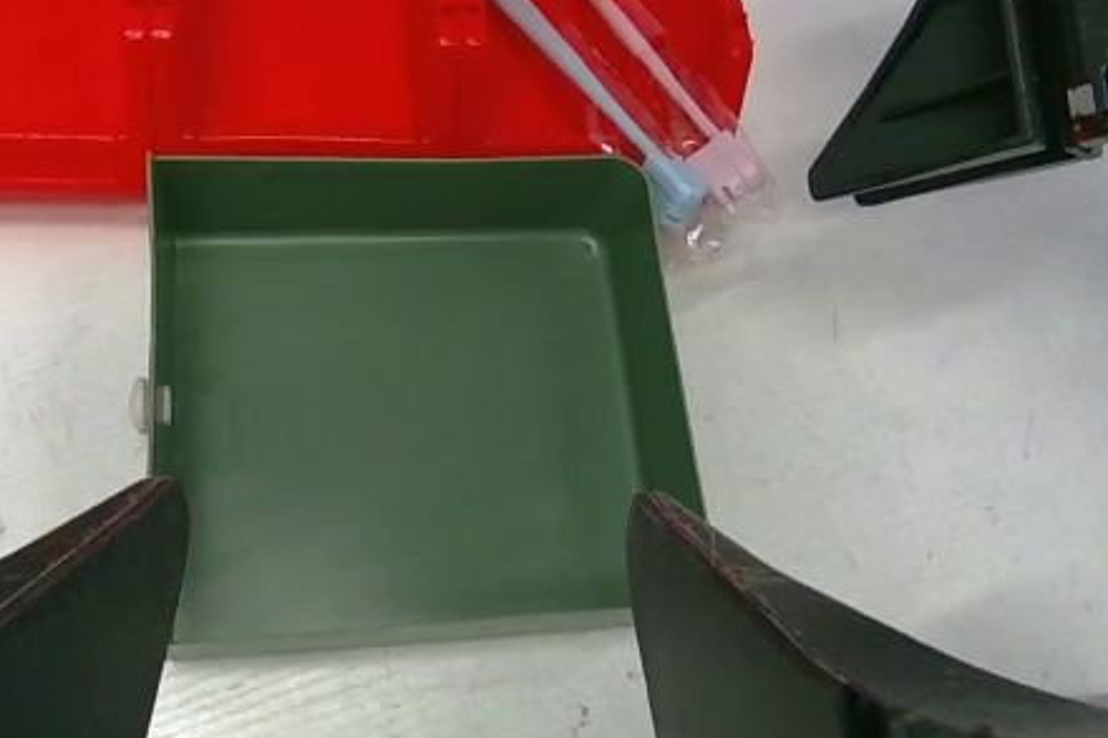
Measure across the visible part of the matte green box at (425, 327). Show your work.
Real size ~ 18.7 cm
Opposite edges: (425, 162), (425, 635)
Apparent size = 635 - 162 = 473 px
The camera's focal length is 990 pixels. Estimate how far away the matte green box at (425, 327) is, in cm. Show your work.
Distance = focal length * real size / apparent size = 990 * 18.7 / 473 = 39.1 cm
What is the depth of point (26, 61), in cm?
44.8
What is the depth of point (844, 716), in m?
0.07
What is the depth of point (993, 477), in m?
0.44
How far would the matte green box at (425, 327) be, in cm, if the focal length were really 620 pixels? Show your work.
Distance = focal length * real size / apparent size = 620 * 18.7 / 473 = 24.5 cm
